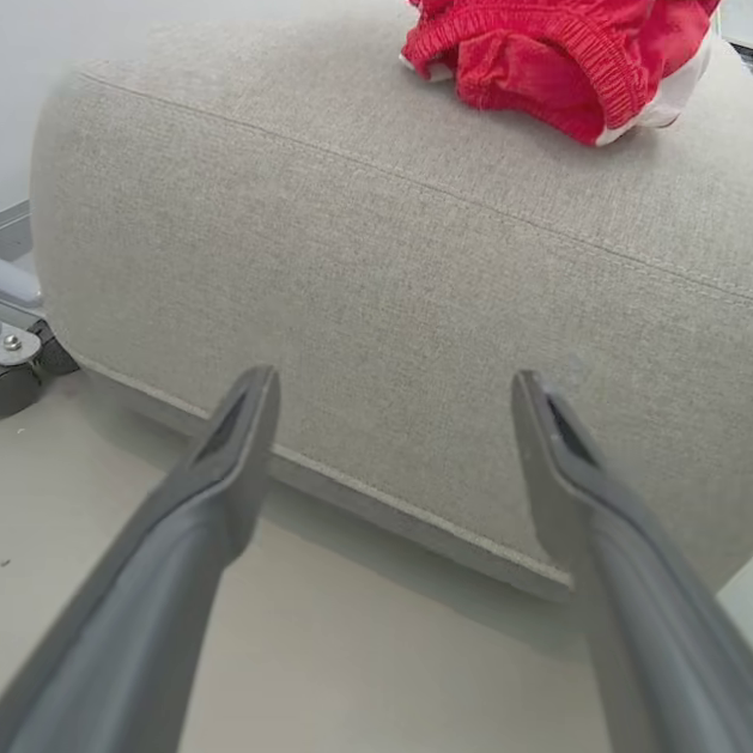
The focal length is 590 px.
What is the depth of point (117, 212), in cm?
36.8
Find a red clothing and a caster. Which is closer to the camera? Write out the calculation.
Red clothing: at (560, 29), depth ≈ 29.3 cm
Caster: at (1, 388), depth ≈ 52.5 cm
Comparison: 29.3 < 52.5
Closer to the camera: red clothing
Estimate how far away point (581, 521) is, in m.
0.08
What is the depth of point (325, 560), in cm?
48.7
